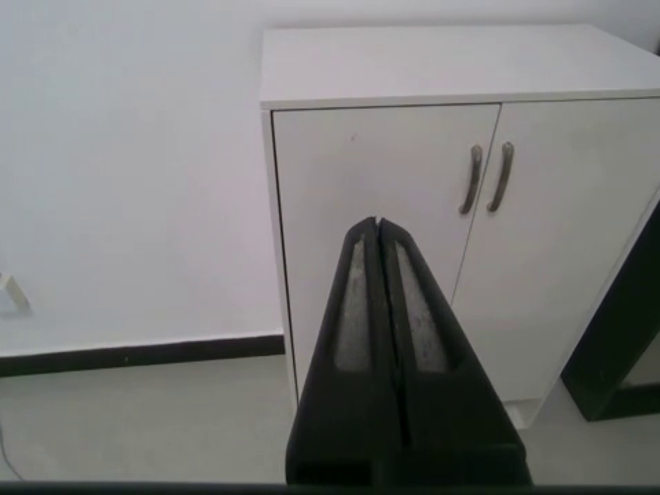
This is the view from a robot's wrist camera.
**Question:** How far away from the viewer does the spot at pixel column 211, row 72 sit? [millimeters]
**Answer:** 670 millimeters.

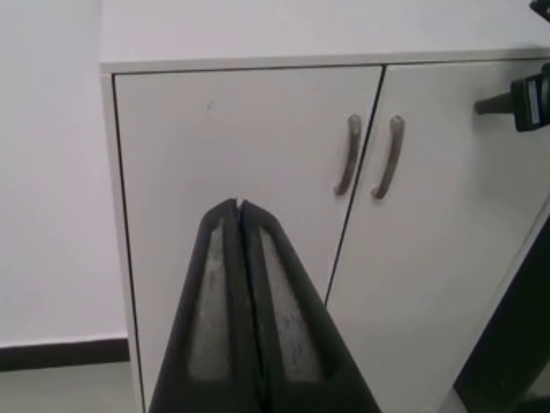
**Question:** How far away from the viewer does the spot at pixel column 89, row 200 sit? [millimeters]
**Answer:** 801 millimeters.

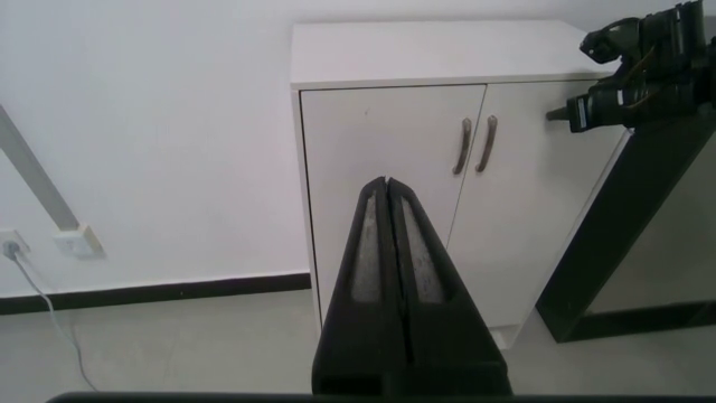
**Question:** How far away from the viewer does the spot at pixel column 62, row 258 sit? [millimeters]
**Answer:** 916 millimeters.

